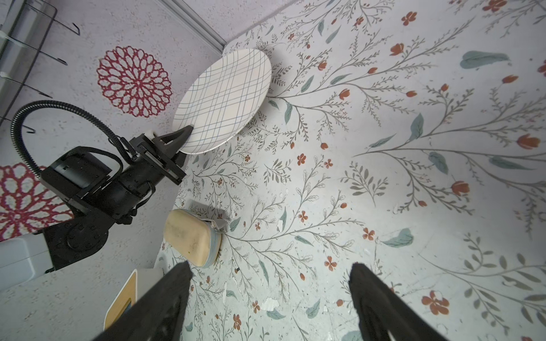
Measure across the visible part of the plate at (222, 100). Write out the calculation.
Physical span ≈ 21.6 cm
Edge pixels: (190, 135), (264, 53)
Span in pixels = √((264 − 190)² + (135 − 53)²) = 110 px
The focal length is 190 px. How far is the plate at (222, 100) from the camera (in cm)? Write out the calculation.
Distance = focal length × physical span / span in pixels = 190 × 21.6 / 110 = 37.3 cm
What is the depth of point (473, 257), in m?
0.15
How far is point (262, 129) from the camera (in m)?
0.37
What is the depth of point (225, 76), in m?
0.43
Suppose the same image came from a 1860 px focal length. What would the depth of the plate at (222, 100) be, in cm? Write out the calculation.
Distance = focal length × physical span / span in pixels = 1860 × 21.6 / 110 = 365.2 cm
